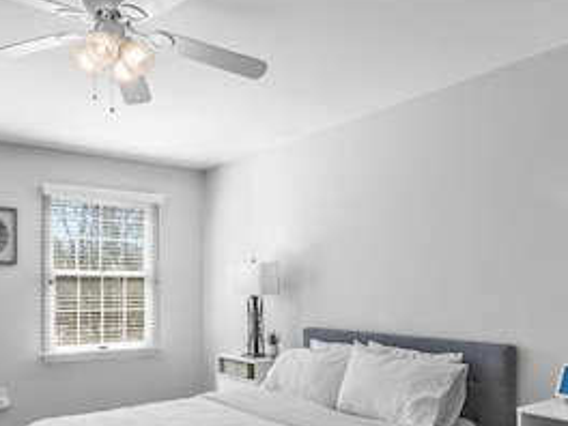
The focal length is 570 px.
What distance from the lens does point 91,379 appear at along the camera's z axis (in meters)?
5.16

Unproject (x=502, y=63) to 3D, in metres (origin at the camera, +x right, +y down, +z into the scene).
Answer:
(1.25, -0.84, 3.54)

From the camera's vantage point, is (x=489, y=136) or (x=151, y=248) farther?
(x=151, y=248)

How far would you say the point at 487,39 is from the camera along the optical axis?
126 inches

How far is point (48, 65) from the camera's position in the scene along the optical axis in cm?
341

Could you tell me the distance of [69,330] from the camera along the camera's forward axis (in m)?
5.16

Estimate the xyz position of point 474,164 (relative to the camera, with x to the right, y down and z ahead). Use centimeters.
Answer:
(116, -27, 367)

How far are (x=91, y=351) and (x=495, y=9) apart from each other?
14.1 feet

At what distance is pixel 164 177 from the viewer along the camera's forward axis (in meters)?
5.93

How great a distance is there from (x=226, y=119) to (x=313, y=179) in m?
0.88

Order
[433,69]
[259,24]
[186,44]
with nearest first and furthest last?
[186,44], [259,24], [433,69]

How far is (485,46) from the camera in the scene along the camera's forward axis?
10.8 ft

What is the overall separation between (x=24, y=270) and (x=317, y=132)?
281 cm

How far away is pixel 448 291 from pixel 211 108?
6.81 feet

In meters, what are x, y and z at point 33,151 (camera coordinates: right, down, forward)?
(-2.24, -0.52, 5.11)

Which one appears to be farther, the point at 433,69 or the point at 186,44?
the point at 433,69

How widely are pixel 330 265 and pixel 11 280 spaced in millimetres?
2765

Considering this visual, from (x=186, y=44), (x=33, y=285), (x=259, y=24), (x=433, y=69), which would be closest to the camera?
(x=186, y=44)

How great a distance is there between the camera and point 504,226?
11.4 ft

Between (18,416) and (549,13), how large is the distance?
482cm

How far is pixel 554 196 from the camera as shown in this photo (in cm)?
327

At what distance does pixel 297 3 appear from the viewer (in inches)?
109

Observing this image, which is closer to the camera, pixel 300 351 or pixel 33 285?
pixel 300 351
